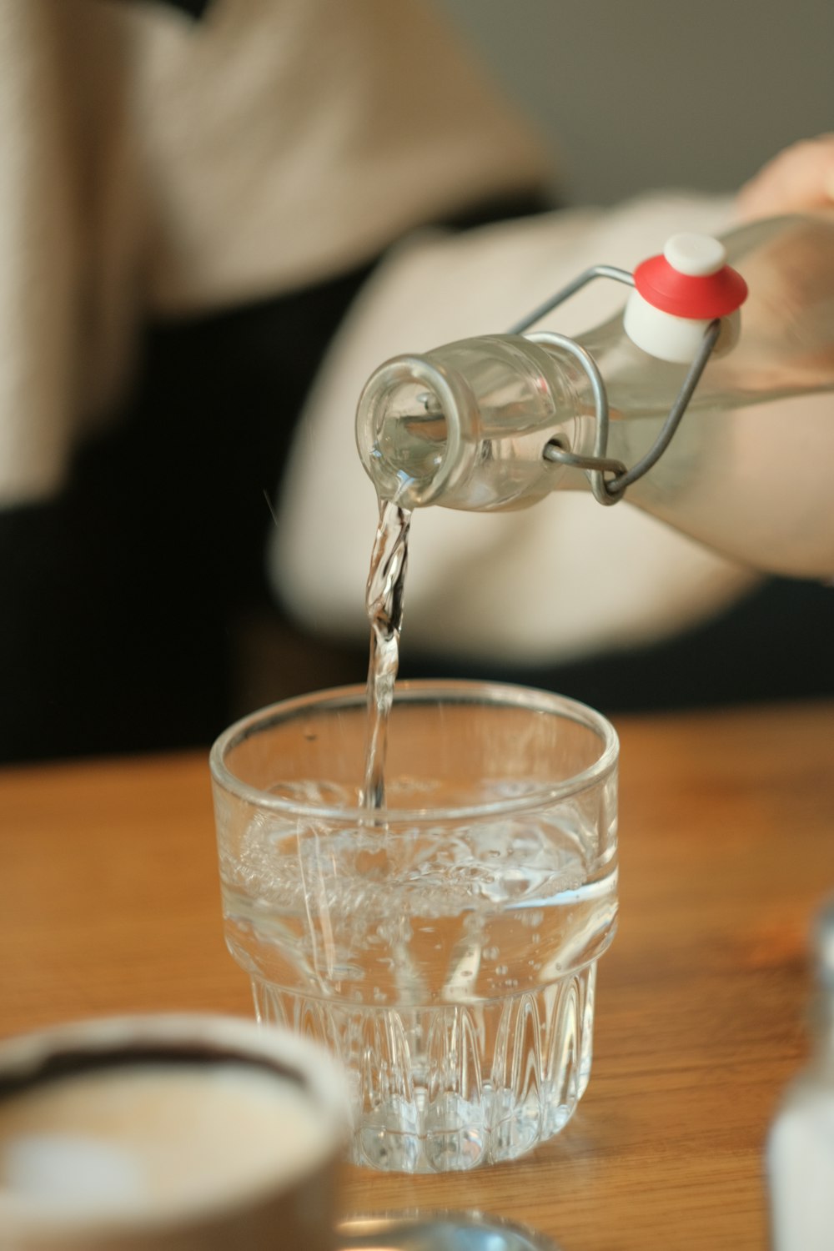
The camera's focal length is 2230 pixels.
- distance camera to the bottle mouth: 43 centimetres
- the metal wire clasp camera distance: 42 centimetres
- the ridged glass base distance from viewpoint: 42 centimetres
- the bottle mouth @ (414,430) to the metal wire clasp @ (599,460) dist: 4 centimetres
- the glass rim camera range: 46 centimetres
